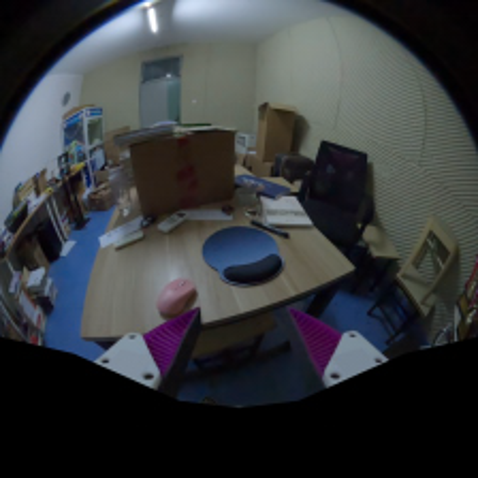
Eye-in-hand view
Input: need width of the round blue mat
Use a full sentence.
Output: From the image, the width of the round blue mat is estimated at 21.8 centimeters.
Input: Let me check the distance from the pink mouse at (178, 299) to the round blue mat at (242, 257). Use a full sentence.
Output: From the pink mouse to the round blue mat it is 22.2 centimeters.
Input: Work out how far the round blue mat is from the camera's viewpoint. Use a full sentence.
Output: From the lens, the round blue mat is about 52.9 centimeters away.
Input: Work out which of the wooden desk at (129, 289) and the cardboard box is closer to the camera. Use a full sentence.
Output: The wooden desk and the cardboard box differ in depth, and the closer of them is the wooden desk.
